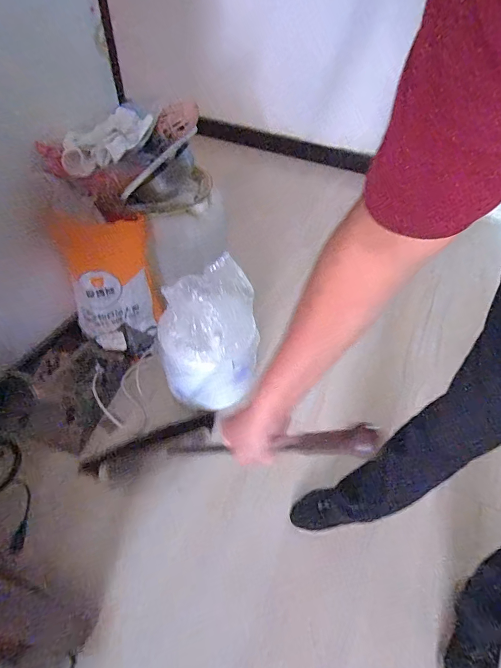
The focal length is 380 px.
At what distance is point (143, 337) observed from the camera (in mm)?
1181

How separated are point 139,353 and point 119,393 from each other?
0.436ft

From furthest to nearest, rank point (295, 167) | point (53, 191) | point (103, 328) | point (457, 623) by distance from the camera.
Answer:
1. point (295, 167)
2. point (103, 328)
3. point (53, 191)
4. point (457, 623)

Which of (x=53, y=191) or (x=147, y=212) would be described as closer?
(x=53, y=191)

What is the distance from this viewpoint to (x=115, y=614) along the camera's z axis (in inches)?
32.94

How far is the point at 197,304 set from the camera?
87.9 centimetres

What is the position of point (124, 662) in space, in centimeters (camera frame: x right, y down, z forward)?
(-26.3, 68.7, 79.8)

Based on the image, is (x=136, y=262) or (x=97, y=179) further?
(x=136, y=262)

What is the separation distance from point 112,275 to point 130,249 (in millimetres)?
87

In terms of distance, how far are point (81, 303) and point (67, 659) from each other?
791 millimetres

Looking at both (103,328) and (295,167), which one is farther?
(295,167)

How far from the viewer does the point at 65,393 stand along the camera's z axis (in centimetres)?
108.4

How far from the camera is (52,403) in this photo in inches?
41.85

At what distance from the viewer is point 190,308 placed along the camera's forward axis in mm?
872

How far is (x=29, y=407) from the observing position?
1.03 metres

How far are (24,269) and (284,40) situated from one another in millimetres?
1208

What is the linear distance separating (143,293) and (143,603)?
76.7 centimetres

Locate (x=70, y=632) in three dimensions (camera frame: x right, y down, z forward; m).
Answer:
(-0.370, 0.614, 0.784)

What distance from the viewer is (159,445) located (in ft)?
3.38

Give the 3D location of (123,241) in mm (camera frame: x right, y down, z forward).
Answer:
(-335, -245, 1011)

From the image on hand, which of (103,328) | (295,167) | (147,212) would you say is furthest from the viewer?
(295,167)

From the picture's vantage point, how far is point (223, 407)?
1.09m

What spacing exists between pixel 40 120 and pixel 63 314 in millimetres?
596
